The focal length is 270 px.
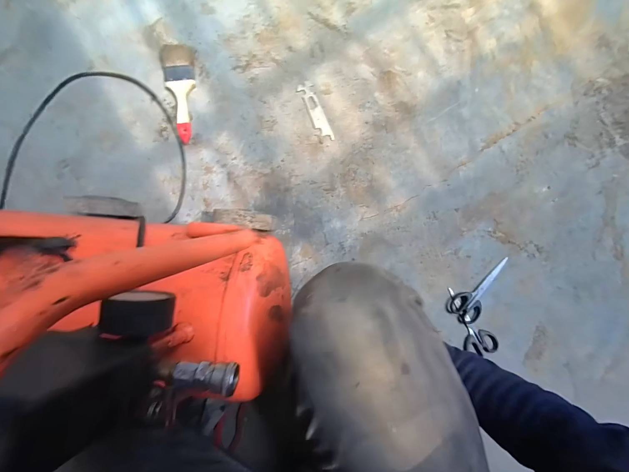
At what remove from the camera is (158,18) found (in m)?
0.588

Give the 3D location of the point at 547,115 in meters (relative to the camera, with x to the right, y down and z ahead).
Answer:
(0.488, -0.253, 0.570)

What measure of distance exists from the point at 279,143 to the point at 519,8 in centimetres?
59.1

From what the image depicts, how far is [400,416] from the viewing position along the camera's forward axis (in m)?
0.196

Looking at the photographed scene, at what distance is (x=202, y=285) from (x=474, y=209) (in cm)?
54.2

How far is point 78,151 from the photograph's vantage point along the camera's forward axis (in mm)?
589

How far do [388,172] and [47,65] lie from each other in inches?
30.50

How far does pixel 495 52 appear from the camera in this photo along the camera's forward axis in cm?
58.1

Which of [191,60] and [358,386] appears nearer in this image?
[358,386]

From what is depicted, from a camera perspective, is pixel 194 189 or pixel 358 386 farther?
pixel 194 189

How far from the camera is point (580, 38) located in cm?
57.2

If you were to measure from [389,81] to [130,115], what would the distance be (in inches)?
22.10

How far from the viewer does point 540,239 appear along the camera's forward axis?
1.861 feet

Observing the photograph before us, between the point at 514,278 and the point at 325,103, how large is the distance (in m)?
0.540

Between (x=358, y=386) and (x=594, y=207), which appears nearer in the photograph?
(x=358, y=386)

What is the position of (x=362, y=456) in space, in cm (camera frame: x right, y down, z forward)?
(3.7, 16.7, 20.6)

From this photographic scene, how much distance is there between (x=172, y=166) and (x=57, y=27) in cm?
40.0

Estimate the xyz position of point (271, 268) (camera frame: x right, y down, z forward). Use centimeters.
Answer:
(-5.5, 4.2, 34.5)

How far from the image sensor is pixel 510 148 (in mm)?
570

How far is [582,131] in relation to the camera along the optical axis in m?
0.568

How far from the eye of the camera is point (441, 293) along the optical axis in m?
0.565
